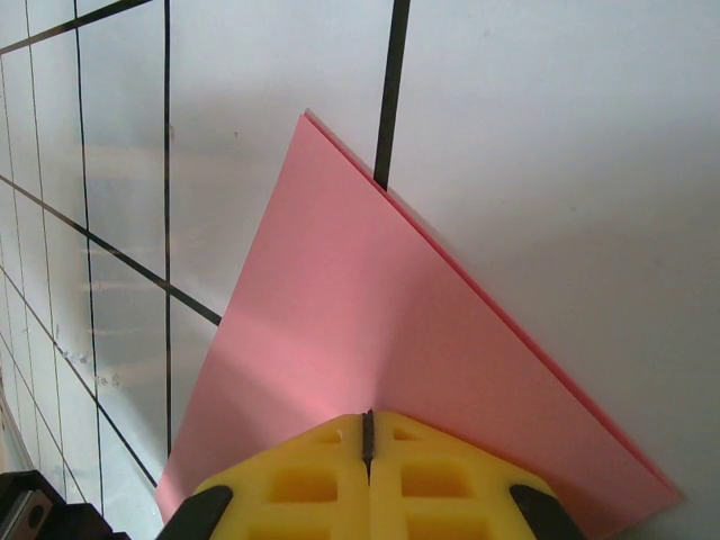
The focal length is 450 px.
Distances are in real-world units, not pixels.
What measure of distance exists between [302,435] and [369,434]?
0.012 metres

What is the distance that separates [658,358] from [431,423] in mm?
42

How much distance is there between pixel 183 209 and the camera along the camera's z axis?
14.9 cm

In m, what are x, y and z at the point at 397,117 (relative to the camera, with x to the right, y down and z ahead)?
(0.007, -0.029, 0.083)

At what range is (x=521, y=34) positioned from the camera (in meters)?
0.065

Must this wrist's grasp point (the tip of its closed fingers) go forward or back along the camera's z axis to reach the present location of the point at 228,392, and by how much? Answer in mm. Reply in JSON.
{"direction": "forward", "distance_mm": 50}

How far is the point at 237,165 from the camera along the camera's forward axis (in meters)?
0.123

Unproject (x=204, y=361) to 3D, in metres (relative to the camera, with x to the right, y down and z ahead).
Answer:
(-0.054, 0.030, 0.153)

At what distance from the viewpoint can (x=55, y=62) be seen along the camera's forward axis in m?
0.236

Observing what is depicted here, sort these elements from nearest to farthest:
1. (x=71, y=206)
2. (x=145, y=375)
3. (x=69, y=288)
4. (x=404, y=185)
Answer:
1. (x=404, y=185)
2. (x=145, y=375)
3. (x=71, y=206)
4. (x=69, y=288)

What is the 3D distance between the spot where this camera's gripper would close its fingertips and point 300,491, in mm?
24

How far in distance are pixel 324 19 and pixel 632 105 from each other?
65mm

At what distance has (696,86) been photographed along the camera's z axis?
0.052 m

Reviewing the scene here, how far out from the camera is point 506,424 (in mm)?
75

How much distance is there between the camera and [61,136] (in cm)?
24.6

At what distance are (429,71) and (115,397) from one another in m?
0.231

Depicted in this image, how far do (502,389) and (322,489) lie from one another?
34mm

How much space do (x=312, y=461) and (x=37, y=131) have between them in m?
0.315

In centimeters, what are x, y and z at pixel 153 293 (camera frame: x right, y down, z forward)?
(-8.2, 0.7, 17.7)

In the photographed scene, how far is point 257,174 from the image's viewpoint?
117 millimetres

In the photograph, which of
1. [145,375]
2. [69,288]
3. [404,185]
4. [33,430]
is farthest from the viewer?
[33,430]

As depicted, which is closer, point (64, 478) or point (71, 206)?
point (71, 206)

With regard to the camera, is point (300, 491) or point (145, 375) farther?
point (145, 375)

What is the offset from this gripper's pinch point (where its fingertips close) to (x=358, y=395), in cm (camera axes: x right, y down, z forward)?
(-0.2, -0.7, 0.7)

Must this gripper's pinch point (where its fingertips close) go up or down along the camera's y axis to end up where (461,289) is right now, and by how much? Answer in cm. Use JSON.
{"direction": "up", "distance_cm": 3.2}

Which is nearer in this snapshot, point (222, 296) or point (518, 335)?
point (518, 335)

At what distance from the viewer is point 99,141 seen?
0.662 ft
